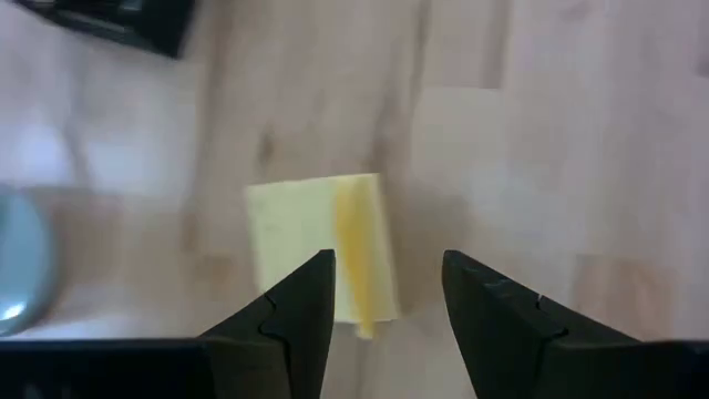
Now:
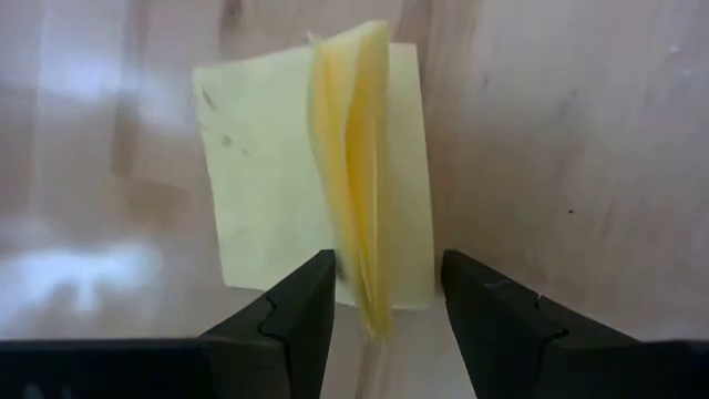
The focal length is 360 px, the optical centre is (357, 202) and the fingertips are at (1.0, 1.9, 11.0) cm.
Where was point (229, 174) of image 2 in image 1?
[271, 248]
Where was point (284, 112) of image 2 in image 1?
[308, 211]
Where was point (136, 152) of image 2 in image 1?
[201, 235]
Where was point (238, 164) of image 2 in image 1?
[278, 242]
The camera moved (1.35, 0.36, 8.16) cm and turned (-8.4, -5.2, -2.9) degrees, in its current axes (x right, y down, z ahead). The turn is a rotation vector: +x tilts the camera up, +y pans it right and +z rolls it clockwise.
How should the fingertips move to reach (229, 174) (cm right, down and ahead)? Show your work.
Same point in image 1: (271, 248)
Lens distortion: small
Without the rotation = (271, 248) rotated by (8.4, 5.2, 2.9) degrees = (305, 191)
Shift in x = 305 − 229 = 76 px
Pixels from centre = 305 − 357 = -52 px
Depth = (focal length × move right − pixels from centre × move ahead) ÷ shift = (360 × 1.35 − (-52) × 8.16) ÷ 76 = (486 − (-424.32)) ÷ 76 = 910.32 ÷ 76 = 12.0 cm
Right of the camera = (x − centre x) × depth ÷ focal length = (229 − 357) × 12.0 ÷ 360 = -4.3 cm
Down from the camera = (y − centre y) × depth ÷ focal length = (174 − 202) × 12.0 ÷ 360 = -0.9 cm
From the fingertips = (right, down, depth) − fingertips = (-4.3, -0.9, 12.0) − (1.0, 1.9, 11.0) = (-5.3, -2.8, 1.0) cm
Between the fingers? no
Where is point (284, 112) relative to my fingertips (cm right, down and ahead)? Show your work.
Same point in image 1: (308, 211)
Lens distortion: small
Without the rotation = (308, 211) rotated by (8.4, 5.2, 2.9) degrees = (342, 156)
Shift in x = 342 − 284 = 58 px
Pixels from centre = 342 − 357 = -15 px
Depth = (focal length × move right − pixels from centre × move ahead) ÷ shift = (360 × 1.35 − (-15) × 8.16) ÷ 58 = (486 − (-122.4)) ÷ 58 = 608.4 ÷ 58 = 10.5 cm
Right of the camera = (x − centre x) × depth ÷ focal length = (284 − 357) × 10.5 ÷ 360 = -2.1 cm
Down from the camera = (y − centre y) × depth ÷ focal length = (112 − 202) × 10.5 ÷ 360 = -2.6 cm
From the fingertips = (right, down, depth) − fingertips = (-2.1, -2.6, 10.5) − (1.0, 1.9, 11.0) = (-3.1, -4.5, -0.5) cm
Between the fingers? no
